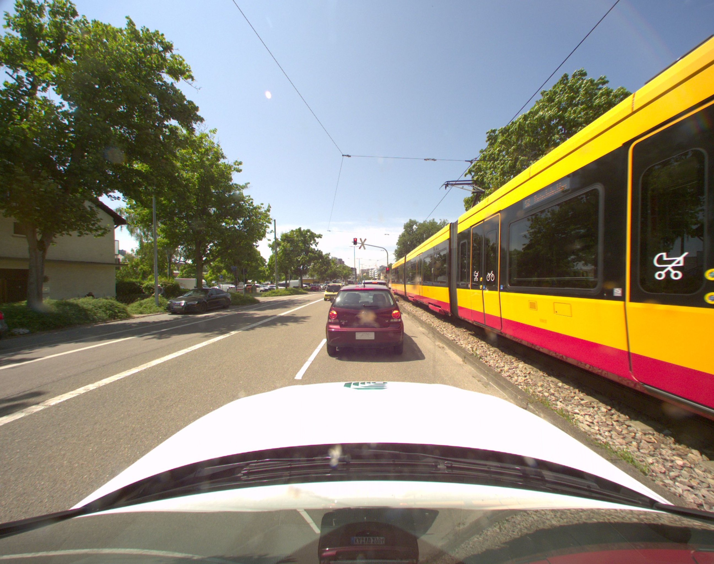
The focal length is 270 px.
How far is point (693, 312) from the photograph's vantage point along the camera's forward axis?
2138 millimetres

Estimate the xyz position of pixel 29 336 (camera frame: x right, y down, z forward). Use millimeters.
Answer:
(-11474, 1908, 9207)

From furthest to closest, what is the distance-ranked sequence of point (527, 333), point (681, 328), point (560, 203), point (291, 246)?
1. point (291, 246)
2. point (527, 333)
3. point (560, 203)
4. point (681, 328)

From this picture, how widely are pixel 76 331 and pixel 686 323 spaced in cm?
1571

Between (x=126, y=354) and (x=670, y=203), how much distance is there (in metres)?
8.98

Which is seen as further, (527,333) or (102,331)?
(102,331)

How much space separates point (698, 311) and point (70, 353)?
34.8 feet

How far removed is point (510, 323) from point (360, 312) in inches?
111

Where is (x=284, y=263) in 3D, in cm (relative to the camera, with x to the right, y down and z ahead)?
(-1194, -263, 4122)

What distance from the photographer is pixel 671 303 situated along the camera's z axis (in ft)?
7.60

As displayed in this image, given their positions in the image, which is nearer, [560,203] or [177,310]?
[560,203]

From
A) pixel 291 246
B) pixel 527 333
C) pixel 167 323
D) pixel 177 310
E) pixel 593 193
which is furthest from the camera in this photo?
pixel 291 246

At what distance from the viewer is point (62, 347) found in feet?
23.7

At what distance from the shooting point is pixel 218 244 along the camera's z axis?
69.1ft

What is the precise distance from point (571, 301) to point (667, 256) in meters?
1.22

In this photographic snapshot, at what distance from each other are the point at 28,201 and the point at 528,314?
53.3ft

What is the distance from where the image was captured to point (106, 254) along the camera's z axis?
19.8m

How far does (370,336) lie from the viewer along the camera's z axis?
5204 millimetres

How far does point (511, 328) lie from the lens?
16.3ft

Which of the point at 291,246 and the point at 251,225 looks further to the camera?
the point at 291,246

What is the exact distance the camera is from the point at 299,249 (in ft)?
140

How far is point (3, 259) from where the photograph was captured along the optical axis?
1390 centimetres

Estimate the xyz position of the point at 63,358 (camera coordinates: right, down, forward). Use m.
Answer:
(-6.66, 1.71, 5.96)
